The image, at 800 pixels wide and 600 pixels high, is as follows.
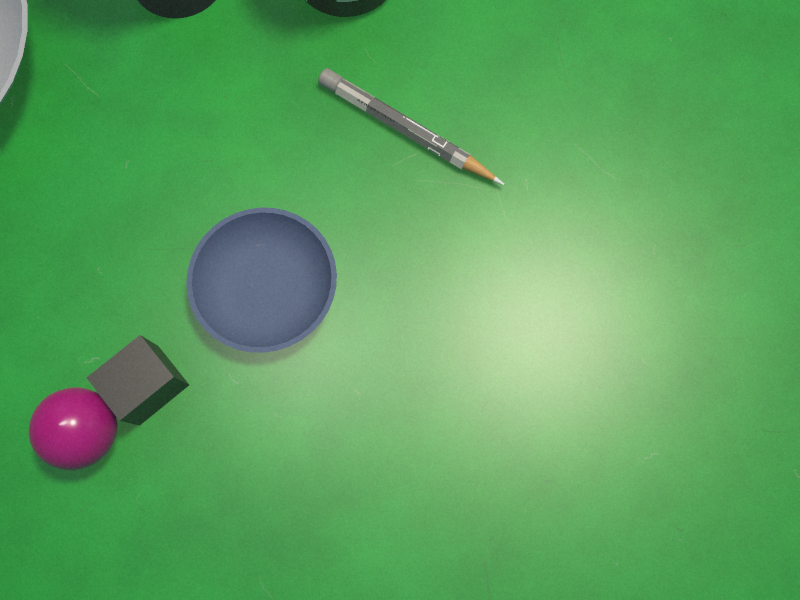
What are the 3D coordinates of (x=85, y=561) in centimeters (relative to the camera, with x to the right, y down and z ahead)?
(-16.6, 13.8, 42.3)

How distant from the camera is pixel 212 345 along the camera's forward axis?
45.0cm

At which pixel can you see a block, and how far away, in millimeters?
(137, 381), 412 millimeters

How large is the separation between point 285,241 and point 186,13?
0.162 metres

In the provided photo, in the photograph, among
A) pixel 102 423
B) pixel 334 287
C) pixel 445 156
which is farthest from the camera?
pixel 445 156

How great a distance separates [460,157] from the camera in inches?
18.31

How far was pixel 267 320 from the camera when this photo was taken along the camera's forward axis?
449 millimetres

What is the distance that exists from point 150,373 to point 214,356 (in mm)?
43

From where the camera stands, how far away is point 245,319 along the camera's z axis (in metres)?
0.449

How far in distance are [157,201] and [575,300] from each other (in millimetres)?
249

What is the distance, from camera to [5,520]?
0.427 meters

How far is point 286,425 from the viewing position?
43.9cm

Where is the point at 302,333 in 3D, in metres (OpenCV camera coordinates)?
(-0.053, 0.018, 0.432)

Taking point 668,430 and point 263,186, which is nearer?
point 668,430

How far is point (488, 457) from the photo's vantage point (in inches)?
17.16

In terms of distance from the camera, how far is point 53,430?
0.396 metres

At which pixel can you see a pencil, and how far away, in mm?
[403, 124], 470 mm

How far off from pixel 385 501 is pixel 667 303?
0.636ft

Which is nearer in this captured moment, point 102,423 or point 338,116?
point 102,423
